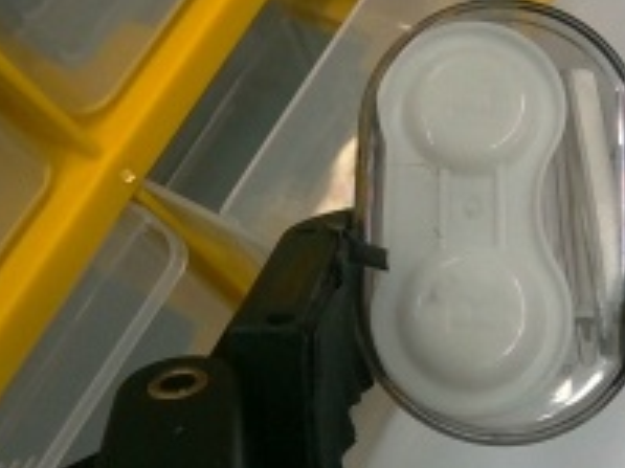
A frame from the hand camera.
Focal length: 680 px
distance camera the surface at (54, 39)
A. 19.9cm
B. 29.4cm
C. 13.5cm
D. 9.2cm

C. 13.5cm

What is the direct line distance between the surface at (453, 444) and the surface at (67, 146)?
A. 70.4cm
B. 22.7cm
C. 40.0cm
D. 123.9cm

B. 22.7cm

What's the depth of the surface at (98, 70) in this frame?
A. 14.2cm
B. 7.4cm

A. 14.2cm

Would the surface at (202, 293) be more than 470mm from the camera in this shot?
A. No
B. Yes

A. No

